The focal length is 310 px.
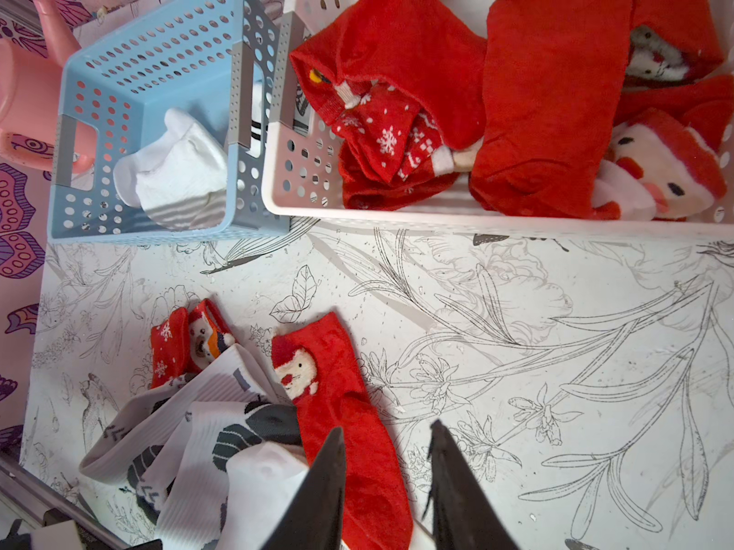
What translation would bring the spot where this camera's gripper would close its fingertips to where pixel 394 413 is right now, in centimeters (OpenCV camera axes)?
(1.8, 6.3, 17.4)

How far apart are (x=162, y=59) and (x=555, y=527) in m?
0.565

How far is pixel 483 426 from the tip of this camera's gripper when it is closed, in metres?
0.174

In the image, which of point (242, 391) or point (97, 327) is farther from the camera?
point (97, 327)

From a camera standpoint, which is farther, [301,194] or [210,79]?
[210,79]

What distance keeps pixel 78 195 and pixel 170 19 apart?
0.739 feet

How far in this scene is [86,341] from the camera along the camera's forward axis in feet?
1.611

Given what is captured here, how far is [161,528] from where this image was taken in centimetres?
33.3

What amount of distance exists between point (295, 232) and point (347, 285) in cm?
8.1

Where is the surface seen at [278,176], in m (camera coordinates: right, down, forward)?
(-0.065, -0.069, 0.234)

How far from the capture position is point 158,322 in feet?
1.372

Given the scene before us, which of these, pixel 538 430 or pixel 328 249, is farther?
pixel 328 249

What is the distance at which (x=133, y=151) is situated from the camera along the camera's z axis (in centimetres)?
44.3

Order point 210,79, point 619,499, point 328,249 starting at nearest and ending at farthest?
point 619,499 → point 328,249 → point 210,79

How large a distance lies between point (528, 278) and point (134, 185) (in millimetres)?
484

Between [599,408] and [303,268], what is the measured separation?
0.268 metres

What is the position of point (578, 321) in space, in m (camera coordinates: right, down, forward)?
(0.150, 0.031, 0.210)

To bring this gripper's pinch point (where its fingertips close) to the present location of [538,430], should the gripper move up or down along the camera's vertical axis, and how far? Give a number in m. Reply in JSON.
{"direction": "down", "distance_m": 0.056}

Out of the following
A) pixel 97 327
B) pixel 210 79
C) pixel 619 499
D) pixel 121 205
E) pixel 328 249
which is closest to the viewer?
pixel 619 499

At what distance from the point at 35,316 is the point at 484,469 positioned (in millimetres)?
814

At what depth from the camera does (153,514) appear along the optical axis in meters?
0.341

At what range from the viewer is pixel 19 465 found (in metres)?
0.557

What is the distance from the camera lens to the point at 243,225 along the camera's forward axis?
0.875 feet

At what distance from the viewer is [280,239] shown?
1.100 ft

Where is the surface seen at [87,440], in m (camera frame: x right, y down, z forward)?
(-0.398, 0.221, 0.475)

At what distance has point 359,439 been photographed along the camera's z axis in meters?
0.271

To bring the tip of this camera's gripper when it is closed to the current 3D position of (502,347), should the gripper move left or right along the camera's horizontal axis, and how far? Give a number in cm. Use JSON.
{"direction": "right", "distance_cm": 9.7}
